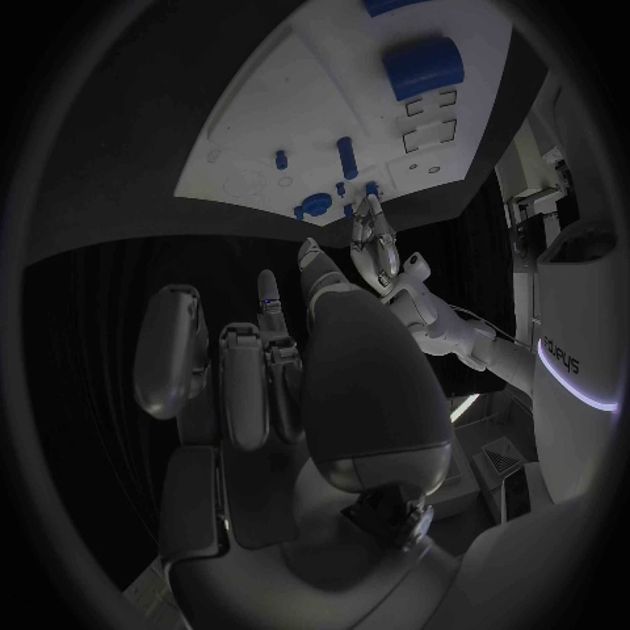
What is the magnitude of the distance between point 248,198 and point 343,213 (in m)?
0.250

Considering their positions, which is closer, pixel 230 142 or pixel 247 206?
pixel 230 142

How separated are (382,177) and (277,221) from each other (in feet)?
0.803

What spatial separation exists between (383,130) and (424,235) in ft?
4.754

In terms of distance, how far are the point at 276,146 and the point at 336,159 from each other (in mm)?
82

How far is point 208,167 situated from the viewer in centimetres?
16.0

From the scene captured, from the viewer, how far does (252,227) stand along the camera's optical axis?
0.382 meters

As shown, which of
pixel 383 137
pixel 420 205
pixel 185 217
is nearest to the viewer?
pixel 383 137

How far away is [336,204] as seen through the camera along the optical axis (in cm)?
36.0

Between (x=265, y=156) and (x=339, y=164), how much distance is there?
110mm

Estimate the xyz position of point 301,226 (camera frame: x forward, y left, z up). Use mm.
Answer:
(462, 26, 191)

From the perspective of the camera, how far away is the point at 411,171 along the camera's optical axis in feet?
0.786

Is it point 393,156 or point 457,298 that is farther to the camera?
point 457,298

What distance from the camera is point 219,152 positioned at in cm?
14.8

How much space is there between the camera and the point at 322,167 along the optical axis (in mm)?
203

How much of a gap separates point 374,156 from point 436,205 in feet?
1.238

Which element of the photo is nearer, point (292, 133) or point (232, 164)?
point (292, 133)

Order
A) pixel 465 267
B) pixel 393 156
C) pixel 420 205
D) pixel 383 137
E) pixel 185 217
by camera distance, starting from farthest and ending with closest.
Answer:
pixel 465 267 > pixel 420 205 > pixel 185 217 > pixel 393 156 > pixel 383 137

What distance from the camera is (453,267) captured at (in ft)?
3.945

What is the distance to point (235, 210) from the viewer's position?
11.41 inches

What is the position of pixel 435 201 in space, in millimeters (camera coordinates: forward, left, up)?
(396, -361, 260)

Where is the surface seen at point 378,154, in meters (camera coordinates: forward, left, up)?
(0.203, -0.098, 0.184)

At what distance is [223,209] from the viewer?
0.272 metres
